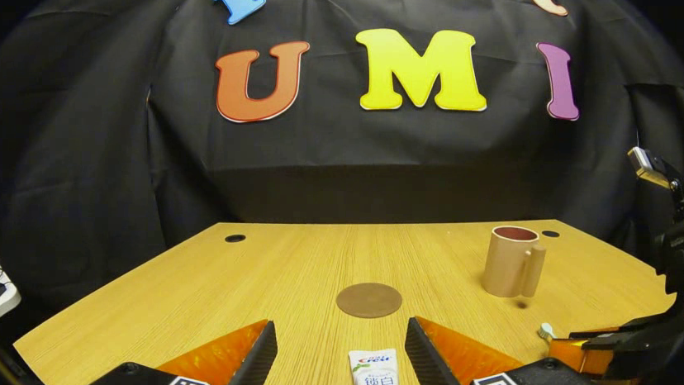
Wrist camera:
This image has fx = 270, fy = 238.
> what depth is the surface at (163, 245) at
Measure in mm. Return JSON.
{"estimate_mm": 649}
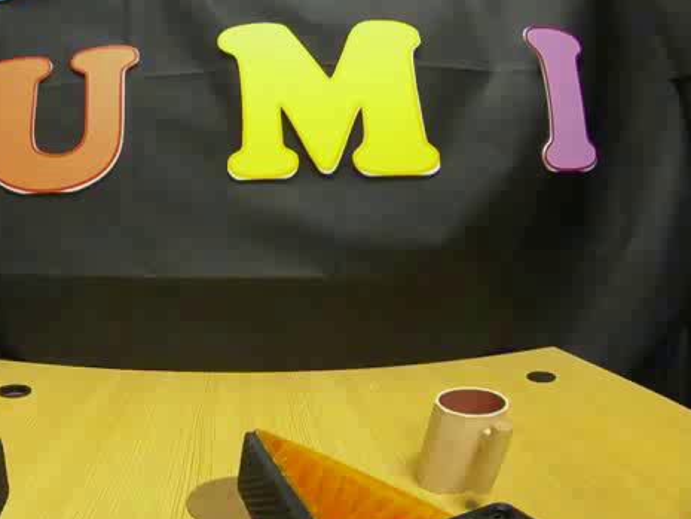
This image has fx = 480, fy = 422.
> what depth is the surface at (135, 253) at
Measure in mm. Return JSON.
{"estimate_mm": 648}
